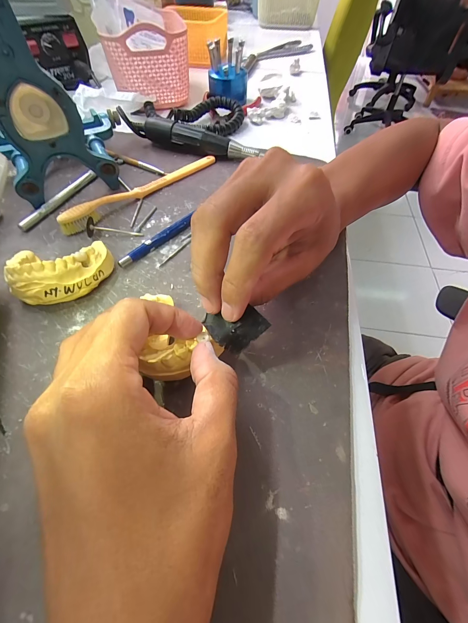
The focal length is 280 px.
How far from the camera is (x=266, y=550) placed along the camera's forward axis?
0.415 feet

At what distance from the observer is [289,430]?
157 mm

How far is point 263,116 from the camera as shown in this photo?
1.322 feet

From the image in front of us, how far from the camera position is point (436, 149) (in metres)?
0.29

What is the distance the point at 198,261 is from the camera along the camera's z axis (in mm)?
137

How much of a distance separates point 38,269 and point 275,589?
21.0cm

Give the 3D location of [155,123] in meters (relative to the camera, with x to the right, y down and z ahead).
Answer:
(-0.093, -0.224, 0.327)

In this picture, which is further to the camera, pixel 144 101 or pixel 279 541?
pixel 144 101

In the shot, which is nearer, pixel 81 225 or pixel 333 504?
pixel 333 504

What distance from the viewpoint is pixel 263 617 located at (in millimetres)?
114

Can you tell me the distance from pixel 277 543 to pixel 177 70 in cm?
53.1

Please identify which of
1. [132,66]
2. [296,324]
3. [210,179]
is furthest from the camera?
[132,66]

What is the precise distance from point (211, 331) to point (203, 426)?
57mm

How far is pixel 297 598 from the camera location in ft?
0.39

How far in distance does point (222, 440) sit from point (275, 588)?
0.238 ft

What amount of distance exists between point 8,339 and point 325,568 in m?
0.23

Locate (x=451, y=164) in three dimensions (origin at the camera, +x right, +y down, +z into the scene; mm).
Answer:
(219, -148, 276)

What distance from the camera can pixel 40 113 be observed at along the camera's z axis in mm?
222

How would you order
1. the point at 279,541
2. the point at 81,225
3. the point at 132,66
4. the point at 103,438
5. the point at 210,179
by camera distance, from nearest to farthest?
the point at 103,438 → the point at 279,541 → the point at 81,225 → the point at 210,179 → the point at 132,66

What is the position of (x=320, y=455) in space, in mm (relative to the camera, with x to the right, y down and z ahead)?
(47, 79, 150)

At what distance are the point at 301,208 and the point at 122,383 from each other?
109 millimetres

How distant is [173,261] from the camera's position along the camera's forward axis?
9.12 inches

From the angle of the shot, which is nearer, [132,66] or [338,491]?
[338,491]
